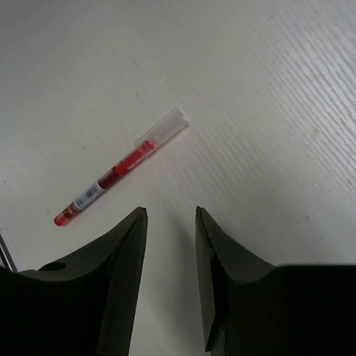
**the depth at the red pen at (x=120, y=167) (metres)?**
0.218 metres

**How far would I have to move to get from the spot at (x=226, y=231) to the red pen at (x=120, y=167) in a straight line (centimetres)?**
9.0 centimetres

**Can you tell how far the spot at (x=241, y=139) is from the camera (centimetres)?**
18.8 centimetres

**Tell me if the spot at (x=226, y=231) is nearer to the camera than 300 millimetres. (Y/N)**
Y

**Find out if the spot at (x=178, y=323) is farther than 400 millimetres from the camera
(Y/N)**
N

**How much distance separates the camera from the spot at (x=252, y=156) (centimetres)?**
18.6 centimetres

